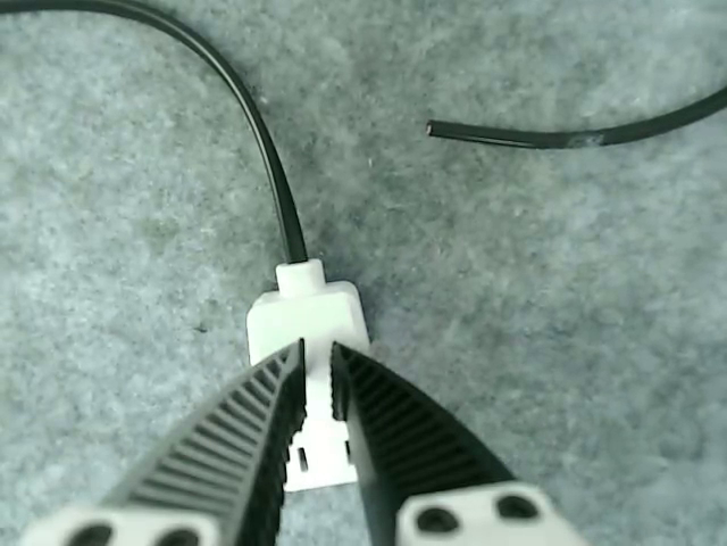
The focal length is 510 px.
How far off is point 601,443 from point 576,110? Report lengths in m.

0.083 metres

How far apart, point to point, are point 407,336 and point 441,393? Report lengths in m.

0.018 metres

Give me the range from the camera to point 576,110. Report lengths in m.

0.116 metres

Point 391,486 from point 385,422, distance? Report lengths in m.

0.015 metres

